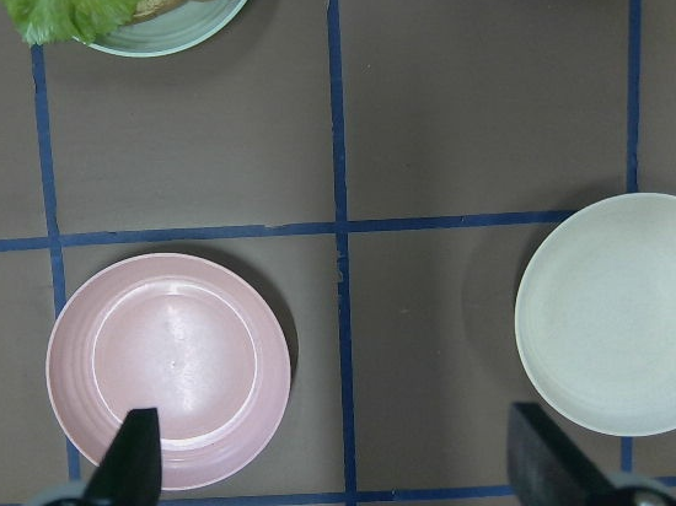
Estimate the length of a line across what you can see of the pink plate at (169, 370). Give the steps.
True size ≈ 20.4 cm
Edges: (54, 326), (284, 411)
Apparent size = √((284 − 54)² + (411 − 326)²) = 245 px
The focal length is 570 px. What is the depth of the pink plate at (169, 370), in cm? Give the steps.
Distance from the camera = focal length × true size / apparent size = 570 × 20.4 / 245 = 47.5 cm
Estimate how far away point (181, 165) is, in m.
0.481
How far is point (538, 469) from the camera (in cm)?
12.9
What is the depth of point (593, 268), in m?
0.478
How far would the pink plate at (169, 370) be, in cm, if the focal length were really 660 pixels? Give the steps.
Distance from the camera = focal length × true size / apparent size = 660 × 20.4 / 245 = 55.0 cm
